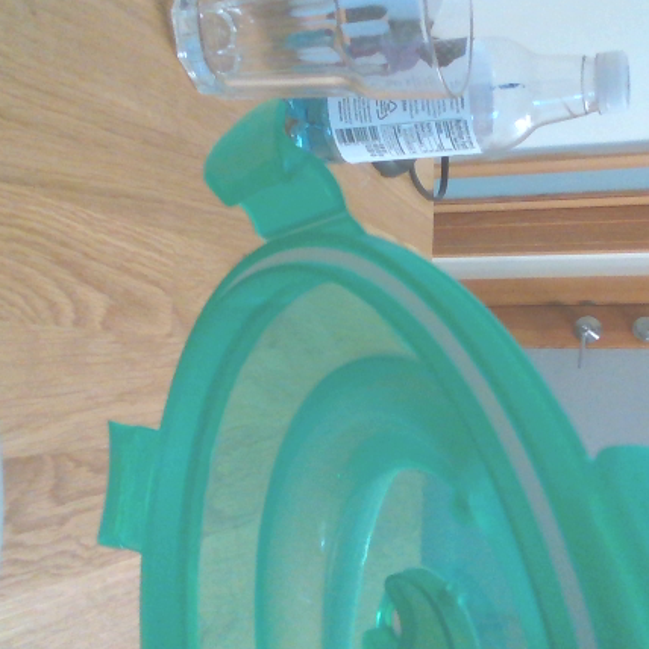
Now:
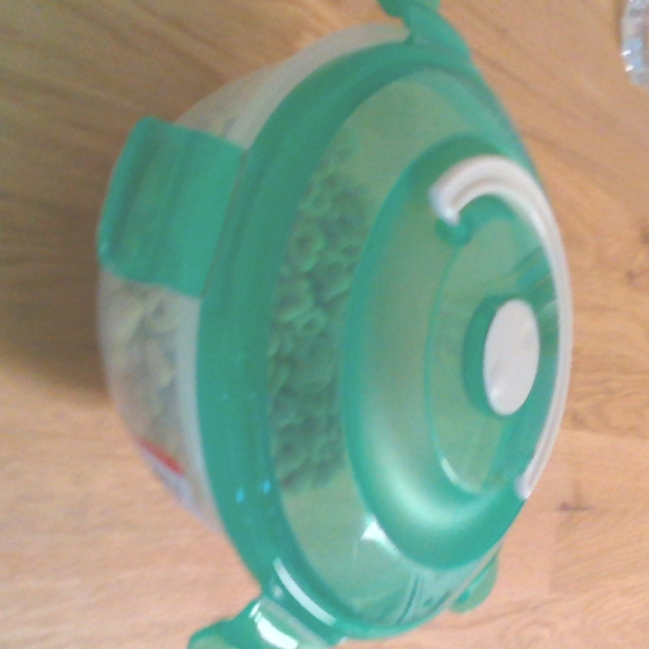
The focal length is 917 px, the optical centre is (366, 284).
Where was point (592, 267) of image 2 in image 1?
[172, 330]
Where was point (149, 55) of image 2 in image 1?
out of view
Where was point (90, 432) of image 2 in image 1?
out of view
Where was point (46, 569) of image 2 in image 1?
out of view
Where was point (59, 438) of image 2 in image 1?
out of view
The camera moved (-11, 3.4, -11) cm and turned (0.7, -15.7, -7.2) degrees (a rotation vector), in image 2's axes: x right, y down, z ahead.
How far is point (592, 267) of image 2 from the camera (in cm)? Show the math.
Same point in image 1: (172, 330)
Lens distortion: small
Without the rotation = (172, 330) rotated by (-0.7, 15.7, 7.2) degrees = (421, 332)
Parallax in x = 421 − 592 = -171 px
Pixels from centre = 421 − 366 = 55 px
Depth = (focal length × move right − pixels from centre × move ahead) ÷ parallax = (917 × (-11) − 55 × (-11)) ÷ (-171) = (-10087 − (-605)) ÷ (-171) = -9482 ÷ (-171) = 55.5 cm
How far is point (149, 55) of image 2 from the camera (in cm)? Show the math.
Same point in image 1: out of view, so can't triangulate
Depth by eye ≈ 28.3 cm
